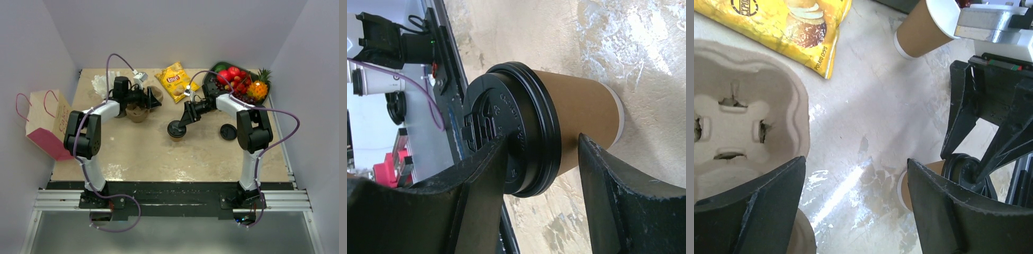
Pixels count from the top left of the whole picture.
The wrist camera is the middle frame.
Fingertips: closer than 7cm to the takeout coffee at x=581, y=112?
yes
